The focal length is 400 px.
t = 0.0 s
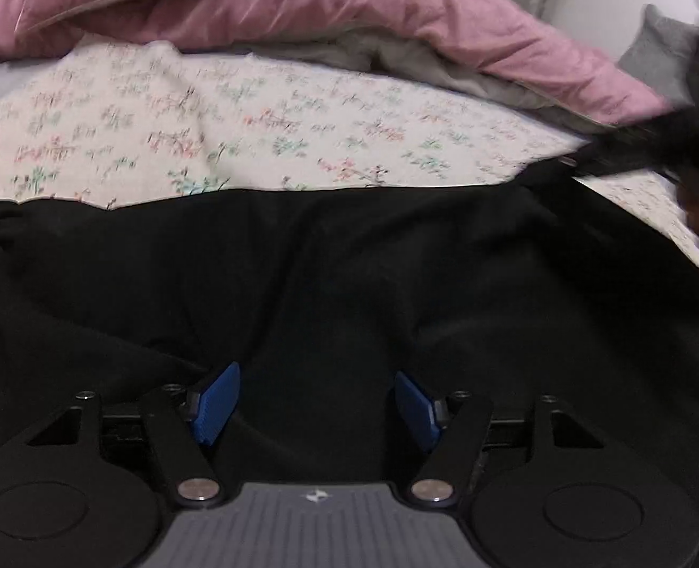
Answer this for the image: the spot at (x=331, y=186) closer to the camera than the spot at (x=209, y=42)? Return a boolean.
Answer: true
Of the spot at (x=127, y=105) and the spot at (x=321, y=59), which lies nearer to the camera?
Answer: Should be the spot at (x=127, y=105).
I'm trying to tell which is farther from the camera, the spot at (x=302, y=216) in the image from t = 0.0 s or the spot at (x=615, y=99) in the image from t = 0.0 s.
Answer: The farther one is the spot at (x=615, y=99) in the image from t = 0.0 s.
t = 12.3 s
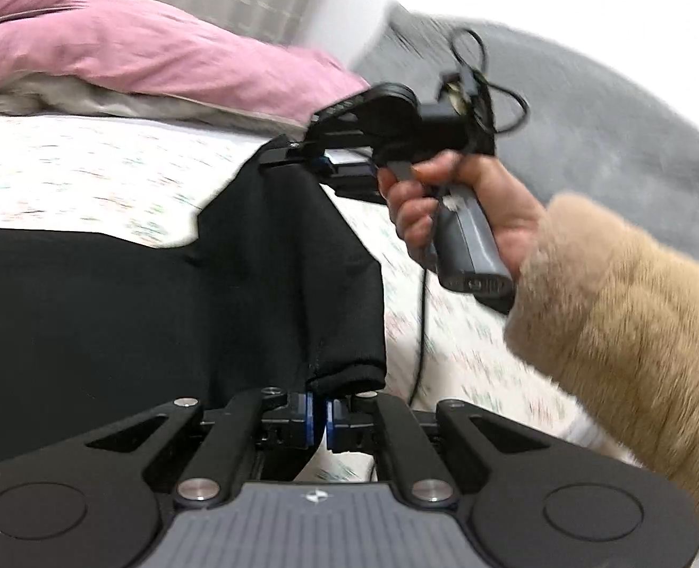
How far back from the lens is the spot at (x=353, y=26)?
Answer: I'd estimate 179.7 centimeters.
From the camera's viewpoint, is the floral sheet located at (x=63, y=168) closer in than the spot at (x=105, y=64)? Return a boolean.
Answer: true
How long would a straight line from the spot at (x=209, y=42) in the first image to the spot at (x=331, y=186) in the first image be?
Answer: It's about 42.3 centimeters.
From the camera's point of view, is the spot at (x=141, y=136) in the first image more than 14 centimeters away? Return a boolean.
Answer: true
